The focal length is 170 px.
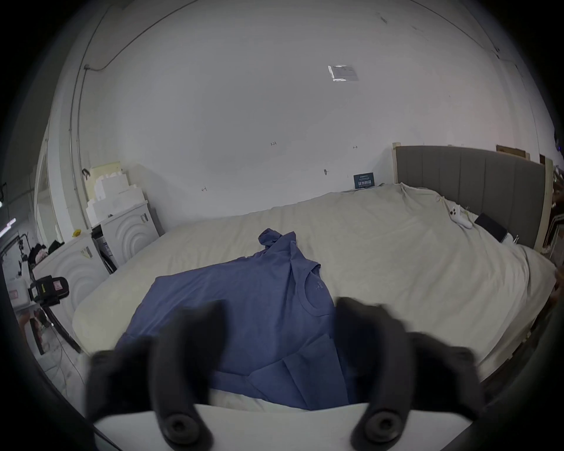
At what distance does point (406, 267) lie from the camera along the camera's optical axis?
1.208 ft

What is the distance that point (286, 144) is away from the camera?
1139 millimetres

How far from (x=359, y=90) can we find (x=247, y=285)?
150.2 centimetres

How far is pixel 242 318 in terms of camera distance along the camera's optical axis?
347 mm

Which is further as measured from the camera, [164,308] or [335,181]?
[335,181]

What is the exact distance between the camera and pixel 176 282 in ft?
1.719

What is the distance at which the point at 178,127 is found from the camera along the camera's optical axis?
3.535ft

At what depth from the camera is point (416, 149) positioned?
761 millimetres

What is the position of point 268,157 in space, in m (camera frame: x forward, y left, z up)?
(1.177, 0.099, 0.510)

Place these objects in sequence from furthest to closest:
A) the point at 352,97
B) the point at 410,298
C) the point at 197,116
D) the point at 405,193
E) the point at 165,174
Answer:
1. the point at 165,174
2. the point at 197,116
3. the point at 352,97
4. the point at 405,193
5. the point at 410,298

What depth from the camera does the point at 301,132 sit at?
1.101 meters

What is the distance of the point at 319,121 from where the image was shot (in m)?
1.065

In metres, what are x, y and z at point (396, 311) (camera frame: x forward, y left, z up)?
(0.270, -0.242, -0.182)

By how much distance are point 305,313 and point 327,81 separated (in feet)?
4.772

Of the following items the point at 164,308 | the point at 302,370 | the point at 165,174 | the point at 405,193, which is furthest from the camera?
the point at 165,174

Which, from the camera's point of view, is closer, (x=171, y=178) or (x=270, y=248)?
(x=270, y=248)

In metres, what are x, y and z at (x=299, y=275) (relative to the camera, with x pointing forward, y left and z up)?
(0.442, -0.046, -0.136)

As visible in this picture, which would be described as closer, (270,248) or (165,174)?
(270,248)

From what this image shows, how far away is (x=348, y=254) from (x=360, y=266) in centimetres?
7.1

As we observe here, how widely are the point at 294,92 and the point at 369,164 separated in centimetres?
81.1

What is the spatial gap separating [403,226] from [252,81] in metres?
1.366

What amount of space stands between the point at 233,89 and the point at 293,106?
1.638ft

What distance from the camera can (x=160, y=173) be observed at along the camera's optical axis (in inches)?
48.14
